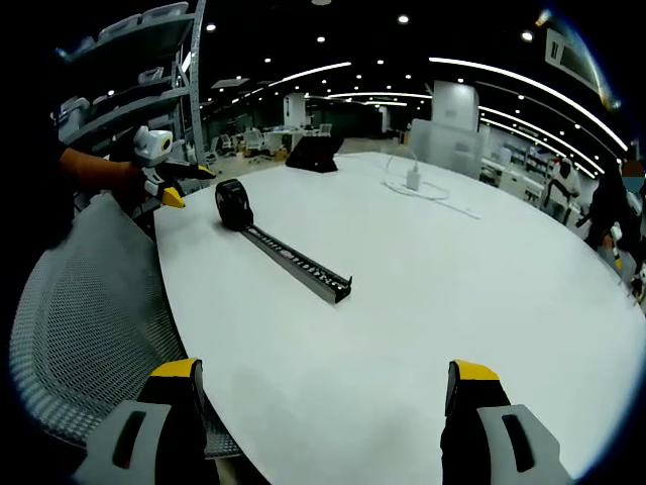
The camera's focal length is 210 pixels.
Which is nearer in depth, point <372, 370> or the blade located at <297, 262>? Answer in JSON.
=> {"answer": "point <372, 370>"}
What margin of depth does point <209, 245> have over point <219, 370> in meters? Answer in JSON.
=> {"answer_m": 0.168}
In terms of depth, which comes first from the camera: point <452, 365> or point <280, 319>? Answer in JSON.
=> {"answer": "point <452, 365>"}
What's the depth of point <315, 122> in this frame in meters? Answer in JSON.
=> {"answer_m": 4.983}
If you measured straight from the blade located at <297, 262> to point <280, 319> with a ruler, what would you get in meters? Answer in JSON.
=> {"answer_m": 0.087}
